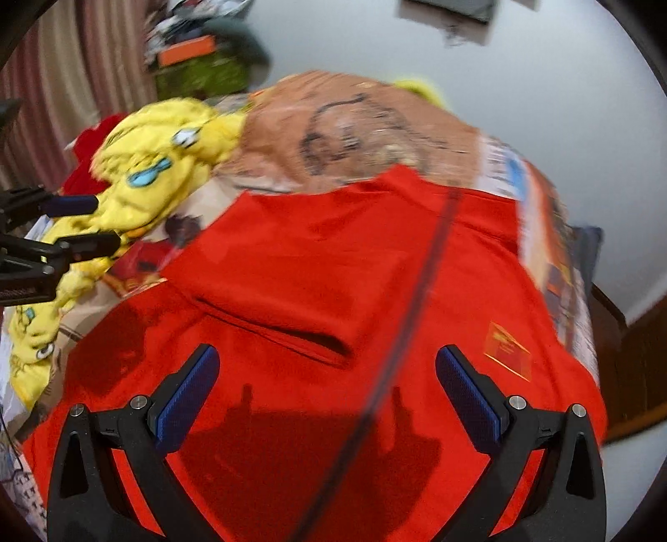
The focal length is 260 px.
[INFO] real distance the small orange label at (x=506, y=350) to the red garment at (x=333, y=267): 18.8 cm
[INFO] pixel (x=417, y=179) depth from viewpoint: 32.7 cm
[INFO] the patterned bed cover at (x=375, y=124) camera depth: 39.0 cm
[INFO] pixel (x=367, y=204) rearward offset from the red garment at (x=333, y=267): 8.8 cm
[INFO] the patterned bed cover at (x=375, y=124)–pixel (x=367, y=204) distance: 18.0 cm
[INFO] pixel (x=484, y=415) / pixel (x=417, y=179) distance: 32.9 cm
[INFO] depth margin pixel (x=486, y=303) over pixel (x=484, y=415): 15.0 cm
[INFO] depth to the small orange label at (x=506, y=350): 18.7 cm
